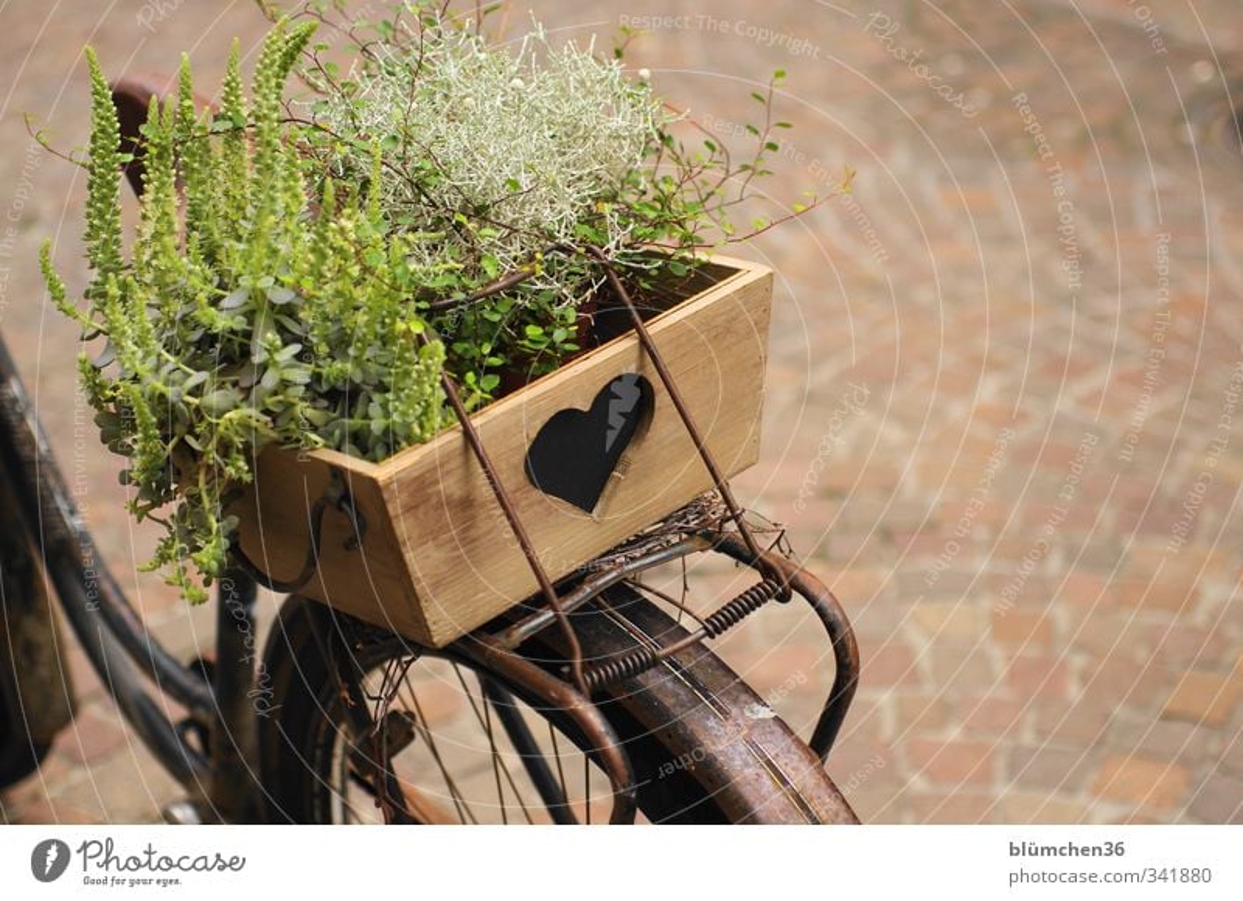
Q1. What's the biggest dimension of the black heart seen at (x=589, y=441)? Answer in centimeters.
A1. 9 cm.

Q2. Camera-to-wooden crate seen at (x=454, y=505) range? Answer in centimeters.
A2. 130 cm.

Q3. Measure longest side of the wooden crate seen at (x=454, y=505). Answer in centimeters.
A3. 32 cm.

Q4. What is the true length of the paving stone seen at (x=953, y=760), not its size in pixels? Answer in centimeters.
A4. 9 cm.

Q5. Could you tell me how long the metal spring seen at (x=707, y=631) is in the real world? Answer in centimeters.
A5. 13 cm.

